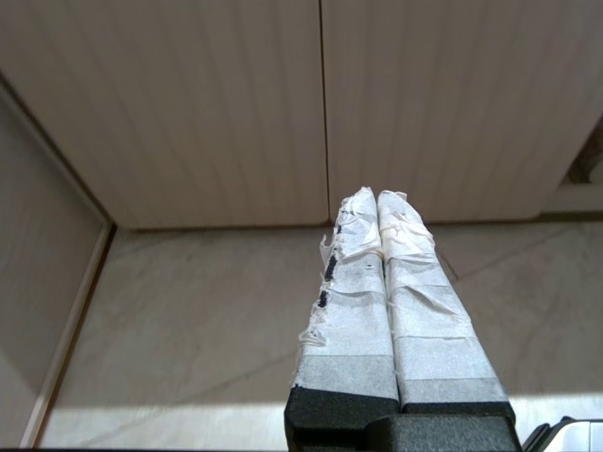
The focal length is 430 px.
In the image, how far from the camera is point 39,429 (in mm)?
701

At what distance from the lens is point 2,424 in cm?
64.1

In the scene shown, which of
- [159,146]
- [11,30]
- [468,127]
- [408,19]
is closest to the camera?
[408,19]

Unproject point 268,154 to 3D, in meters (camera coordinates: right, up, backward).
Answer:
(-0.052, 0.114, -0.690)

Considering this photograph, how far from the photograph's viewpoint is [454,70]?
545mm

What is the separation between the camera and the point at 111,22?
1.721ft

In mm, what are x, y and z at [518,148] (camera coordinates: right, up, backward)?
(349, 125, -657)

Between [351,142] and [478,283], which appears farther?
[478,283]

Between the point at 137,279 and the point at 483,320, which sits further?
the point at 137,279

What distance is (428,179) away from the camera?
0.723 metres

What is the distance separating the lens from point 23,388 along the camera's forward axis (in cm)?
67.9

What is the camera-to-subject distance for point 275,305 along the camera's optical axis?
81.0 centimetres

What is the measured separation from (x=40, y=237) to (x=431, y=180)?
65.6cm

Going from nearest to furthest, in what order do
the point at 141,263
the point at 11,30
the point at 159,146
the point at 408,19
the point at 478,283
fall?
the point at 408,19
the point at 11,30
the point at 159,146
the point at 478,283
the point at 141,263

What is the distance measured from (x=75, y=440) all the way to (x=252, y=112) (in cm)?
58.2

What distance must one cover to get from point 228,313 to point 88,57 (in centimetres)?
46.6

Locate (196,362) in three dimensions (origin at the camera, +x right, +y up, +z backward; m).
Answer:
(-0.180, -0.236, -0.750)

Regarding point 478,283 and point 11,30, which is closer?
point 11,30

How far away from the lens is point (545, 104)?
1.908 feet

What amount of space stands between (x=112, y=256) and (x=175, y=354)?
0.272 metres

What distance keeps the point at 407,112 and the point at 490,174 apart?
0.216 meters

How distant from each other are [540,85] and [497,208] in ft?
0.944

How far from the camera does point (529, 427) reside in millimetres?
637
